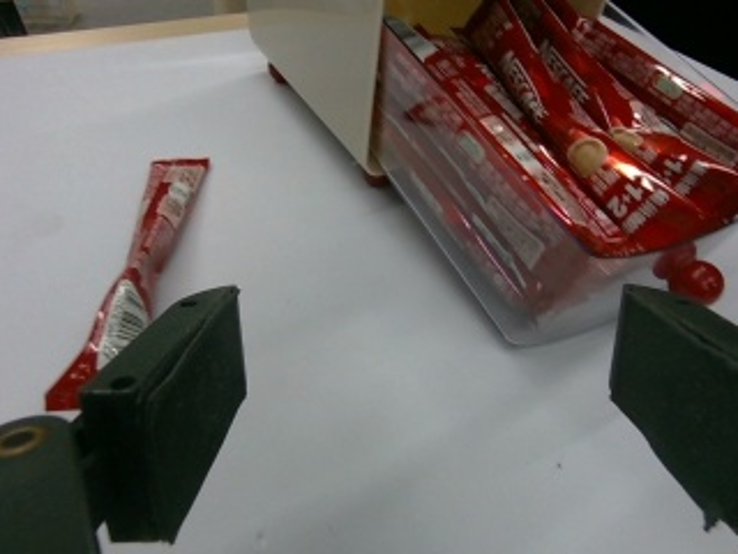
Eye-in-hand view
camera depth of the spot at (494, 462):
6.2in
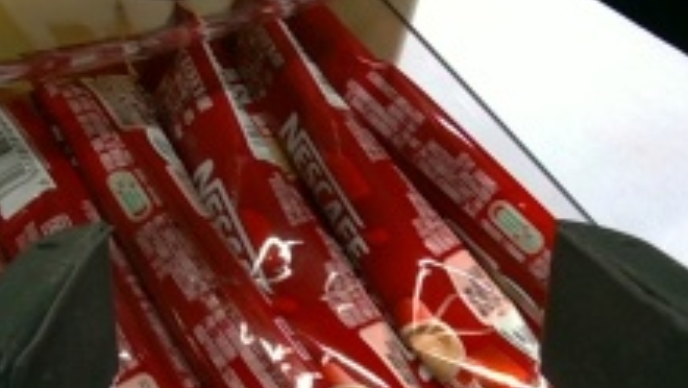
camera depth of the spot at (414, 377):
5.5in
